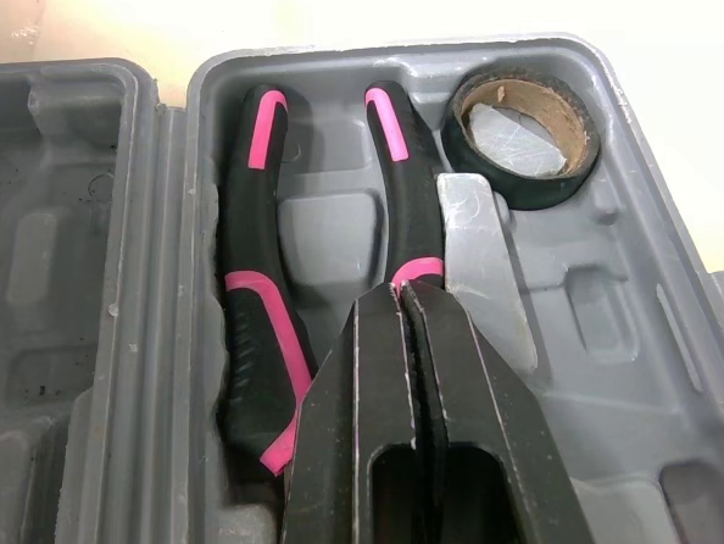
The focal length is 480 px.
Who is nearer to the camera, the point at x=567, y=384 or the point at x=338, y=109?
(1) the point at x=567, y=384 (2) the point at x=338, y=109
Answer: 1
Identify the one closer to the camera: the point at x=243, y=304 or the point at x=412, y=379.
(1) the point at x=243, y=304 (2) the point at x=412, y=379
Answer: 2
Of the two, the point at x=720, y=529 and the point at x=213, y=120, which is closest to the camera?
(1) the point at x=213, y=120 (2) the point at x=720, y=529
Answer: 2
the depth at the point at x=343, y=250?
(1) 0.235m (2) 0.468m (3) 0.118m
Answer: 3
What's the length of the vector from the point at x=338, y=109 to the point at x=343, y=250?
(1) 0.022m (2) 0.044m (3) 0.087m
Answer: 2
